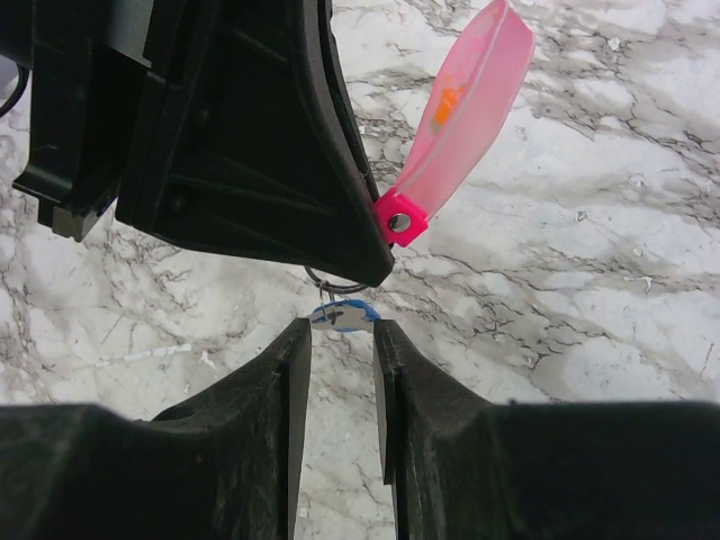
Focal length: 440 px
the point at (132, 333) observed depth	36.2cm.
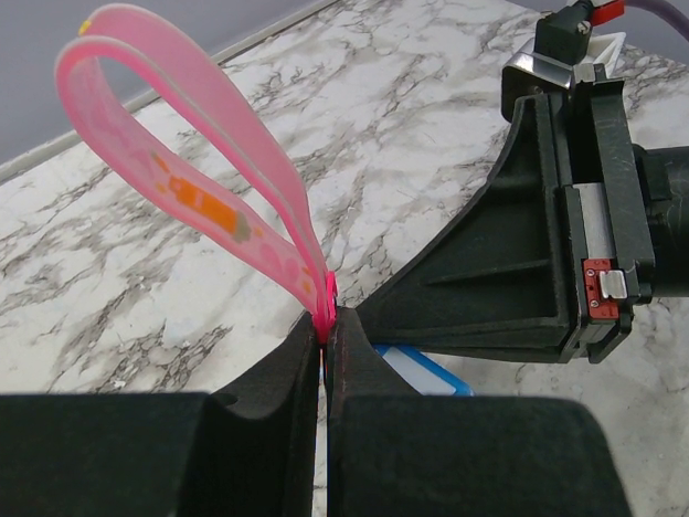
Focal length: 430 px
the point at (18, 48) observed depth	44.9cm.
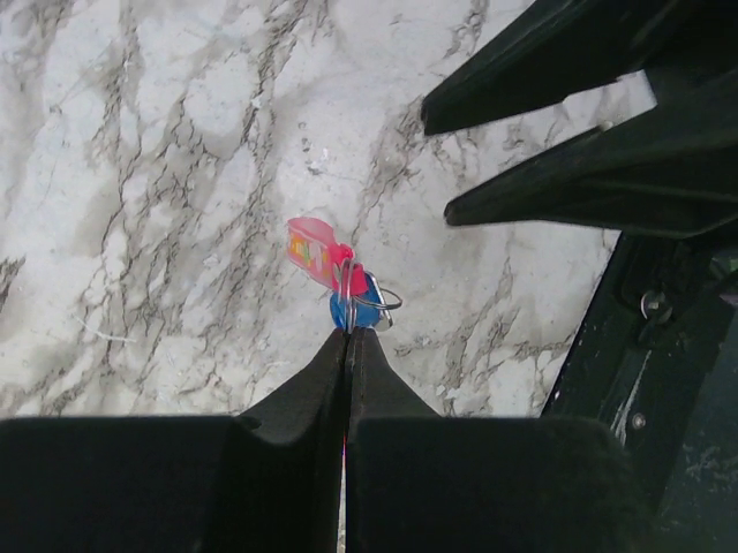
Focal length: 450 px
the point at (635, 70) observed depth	14.6cm.
